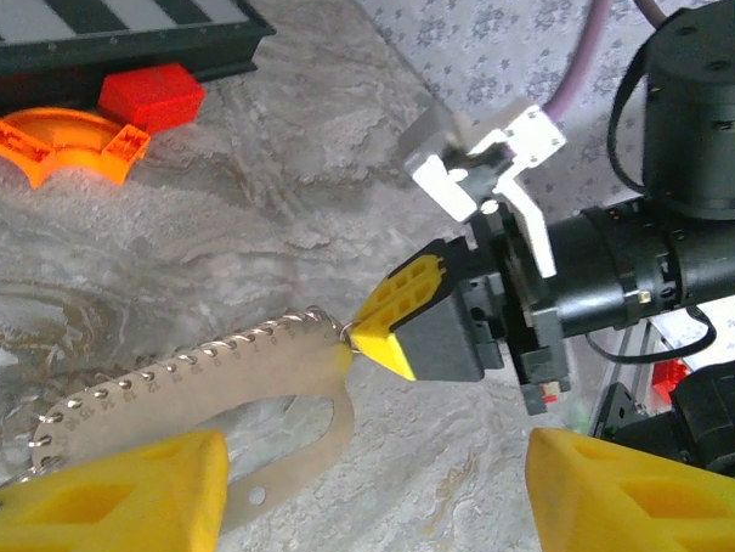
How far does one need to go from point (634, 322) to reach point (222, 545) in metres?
0.217

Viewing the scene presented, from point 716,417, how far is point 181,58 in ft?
1.543

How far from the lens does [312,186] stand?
0.395m

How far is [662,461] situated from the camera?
7.4 centimetres

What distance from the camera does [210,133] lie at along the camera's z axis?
0.359 metres

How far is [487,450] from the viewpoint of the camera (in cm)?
34.9

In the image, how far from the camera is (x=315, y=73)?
500mm

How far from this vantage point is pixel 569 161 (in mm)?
663

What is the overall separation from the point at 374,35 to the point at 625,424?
1.851 feet

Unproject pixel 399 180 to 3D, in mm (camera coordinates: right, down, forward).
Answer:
(32, -96, 480)

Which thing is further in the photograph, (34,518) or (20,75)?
(20,75)

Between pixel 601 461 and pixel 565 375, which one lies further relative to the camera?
pixel 565 375

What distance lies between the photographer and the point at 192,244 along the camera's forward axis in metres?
0.297

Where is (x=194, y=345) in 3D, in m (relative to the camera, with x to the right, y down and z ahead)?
(-0.094, 0.038, 0.259)

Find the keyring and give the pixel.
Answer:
(211, 393)

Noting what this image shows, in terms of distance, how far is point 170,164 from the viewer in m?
0.321

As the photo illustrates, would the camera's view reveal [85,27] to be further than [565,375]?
Yes

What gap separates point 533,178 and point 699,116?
22.17 inches
